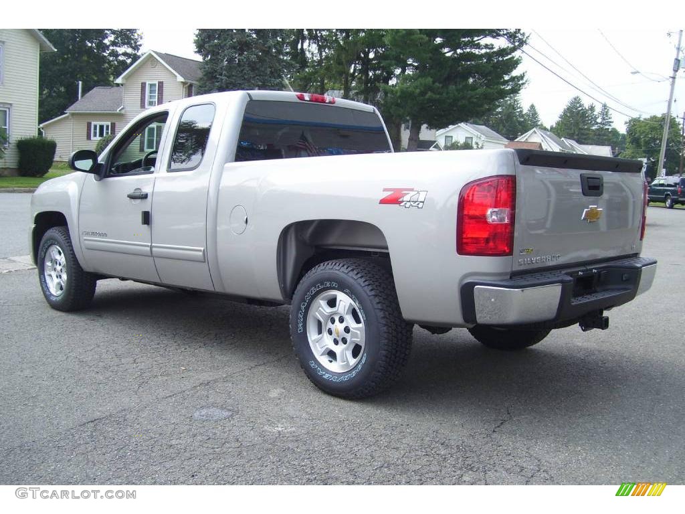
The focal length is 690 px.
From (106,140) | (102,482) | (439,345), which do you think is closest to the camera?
(102,482)

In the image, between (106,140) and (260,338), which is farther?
(106,140)

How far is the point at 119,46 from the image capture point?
70875mm

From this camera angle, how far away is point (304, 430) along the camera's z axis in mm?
3752

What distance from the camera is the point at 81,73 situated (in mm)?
67875

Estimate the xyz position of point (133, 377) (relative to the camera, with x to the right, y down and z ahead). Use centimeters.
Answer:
(-141, 81, 464)

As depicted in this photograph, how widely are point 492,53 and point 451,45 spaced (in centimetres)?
212

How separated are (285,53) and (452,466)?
32.1 metres

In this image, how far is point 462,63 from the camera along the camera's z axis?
32.1 metres

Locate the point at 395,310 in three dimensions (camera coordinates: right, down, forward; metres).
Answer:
(0.31, 0.31, 4.05)

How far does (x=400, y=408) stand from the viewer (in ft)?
13.5

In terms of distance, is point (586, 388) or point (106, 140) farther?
point (106, 140)

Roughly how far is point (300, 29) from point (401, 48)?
28.6ft

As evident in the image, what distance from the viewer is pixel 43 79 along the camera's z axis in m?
66.8

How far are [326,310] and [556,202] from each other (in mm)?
1521

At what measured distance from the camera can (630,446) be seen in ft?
11.8

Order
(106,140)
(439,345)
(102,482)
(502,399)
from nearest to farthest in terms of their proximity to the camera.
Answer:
(102,482), (502,399), (439,345), (106,140)

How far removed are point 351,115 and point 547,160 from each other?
247 centimetres

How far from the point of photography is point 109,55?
232 ft

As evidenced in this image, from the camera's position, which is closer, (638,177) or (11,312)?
(638,177)

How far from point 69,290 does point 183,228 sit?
1913 mm

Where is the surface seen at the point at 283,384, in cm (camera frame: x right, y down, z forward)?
(-39, 85, 456)

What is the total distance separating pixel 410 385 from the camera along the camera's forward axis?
4.59m
